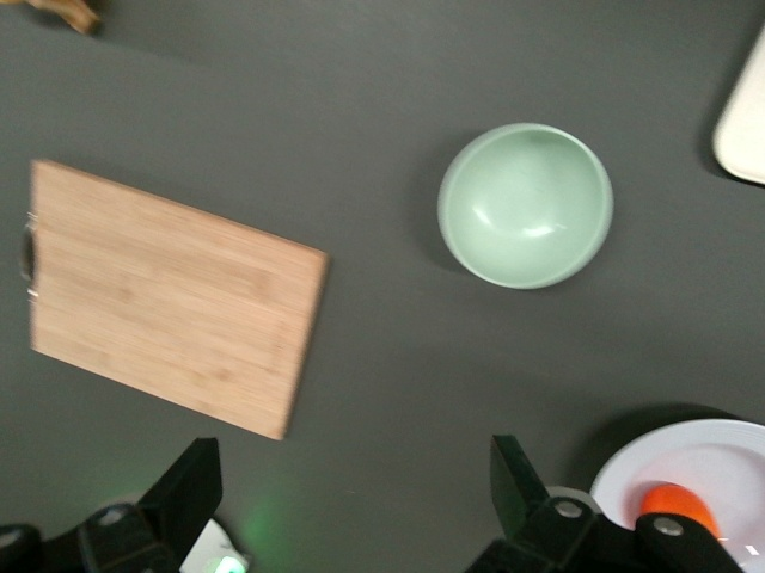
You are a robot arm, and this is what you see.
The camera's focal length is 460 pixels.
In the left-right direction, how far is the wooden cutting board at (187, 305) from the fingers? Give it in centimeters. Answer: It comes to 21.1 centimeters left.
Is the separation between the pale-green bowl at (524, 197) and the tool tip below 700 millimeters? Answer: yep
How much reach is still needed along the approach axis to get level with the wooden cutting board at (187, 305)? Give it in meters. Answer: 0.350 meters ahead.
